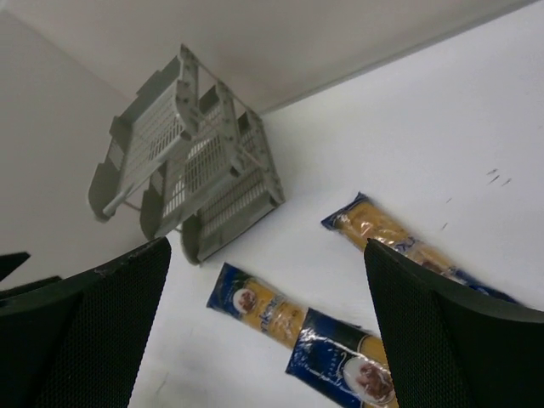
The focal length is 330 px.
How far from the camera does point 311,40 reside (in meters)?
0.663

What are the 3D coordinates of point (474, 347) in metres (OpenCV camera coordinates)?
(0.039, 0.029, 0.065)

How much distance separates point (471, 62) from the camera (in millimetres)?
509

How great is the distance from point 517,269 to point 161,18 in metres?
0.752

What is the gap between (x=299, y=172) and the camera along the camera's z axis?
645 mm

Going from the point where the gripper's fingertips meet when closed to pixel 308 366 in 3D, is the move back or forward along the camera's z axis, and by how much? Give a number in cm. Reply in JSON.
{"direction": "forward", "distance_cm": 23.1}

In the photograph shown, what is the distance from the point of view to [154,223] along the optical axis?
2.154 feet

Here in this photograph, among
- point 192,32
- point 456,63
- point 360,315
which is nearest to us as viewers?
point 360,315

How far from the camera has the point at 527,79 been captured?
17.19 inches

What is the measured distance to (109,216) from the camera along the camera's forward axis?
56.9 centimetres

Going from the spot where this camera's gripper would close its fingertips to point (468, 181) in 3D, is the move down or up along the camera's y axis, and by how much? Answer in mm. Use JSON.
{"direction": "up", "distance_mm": 45}

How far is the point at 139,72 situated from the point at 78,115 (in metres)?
0.195

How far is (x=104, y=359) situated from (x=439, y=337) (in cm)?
9.1

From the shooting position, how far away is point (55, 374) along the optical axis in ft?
0.244

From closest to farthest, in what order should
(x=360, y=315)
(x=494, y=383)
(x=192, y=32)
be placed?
(x=494, y=383), (x=360, y=315), (x=192, y=32)

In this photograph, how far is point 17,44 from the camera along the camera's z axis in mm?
776

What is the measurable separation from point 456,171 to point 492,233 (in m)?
0.101

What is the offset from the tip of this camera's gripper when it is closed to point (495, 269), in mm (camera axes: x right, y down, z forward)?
(237, 53, 204)

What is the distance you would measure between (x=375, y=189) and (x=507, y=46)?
28.1cm

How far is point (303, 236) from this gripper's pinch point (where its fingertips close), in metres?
0.411

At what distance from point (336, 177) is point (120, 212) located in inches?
24.85

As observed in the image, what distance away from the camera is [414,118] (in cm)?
52.6

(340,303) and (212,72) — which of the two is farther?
(212,72)

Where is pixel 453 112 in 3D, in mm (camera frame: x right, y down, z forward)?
(255, -130, 485)

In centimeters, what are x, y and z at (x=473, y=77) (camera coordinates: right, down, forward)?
(28.9, -18.5, 49.4)

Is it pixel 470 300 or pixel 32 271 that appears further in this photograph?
pixel 32 271

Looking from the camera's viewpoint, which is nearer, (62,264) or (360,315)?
(360,315)
